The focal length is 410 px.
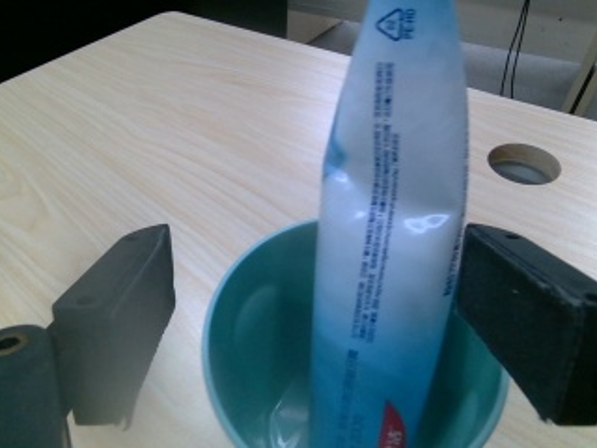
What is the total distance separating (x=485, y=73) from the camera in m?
1.417

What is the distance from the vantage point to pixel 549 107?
4.523ft

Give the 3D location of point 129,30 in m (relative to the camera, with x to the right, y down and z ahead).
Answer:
(-0.245, -0.280, 0.573)

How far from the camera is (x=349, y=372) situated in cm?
12.9

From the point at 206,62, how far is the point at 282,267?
398 mm

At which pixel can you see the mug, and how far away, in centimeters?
(262, 327), 16.1 centimeters

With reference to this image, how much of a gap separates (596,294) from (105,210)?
0.316 m

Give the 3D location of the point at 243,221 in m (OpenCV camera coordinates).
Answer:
(-0.040, -0.002, 0.293)

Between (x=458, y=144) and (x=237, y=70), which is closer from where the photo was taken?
(x=458, y=144)

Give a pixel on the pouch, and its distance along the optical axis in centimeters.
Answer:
(392, 232), 11.7 centimeters

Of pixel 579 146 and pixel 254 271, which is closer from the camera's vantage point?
pixel 254 271

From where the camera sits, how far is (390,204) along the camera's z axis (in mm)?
116

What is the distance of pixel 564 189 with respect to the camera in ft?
0.961

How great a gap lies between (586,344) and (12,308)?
299 mm

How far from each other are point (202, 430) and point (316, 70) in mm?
371

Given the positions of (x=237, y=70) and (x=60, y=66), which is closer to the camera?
(x=237, y=70)

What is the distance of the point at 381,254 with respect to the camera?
0.390ft

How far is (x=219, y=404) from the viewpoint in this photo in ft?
0.340

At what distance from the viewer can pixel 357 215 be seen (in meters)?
0.120
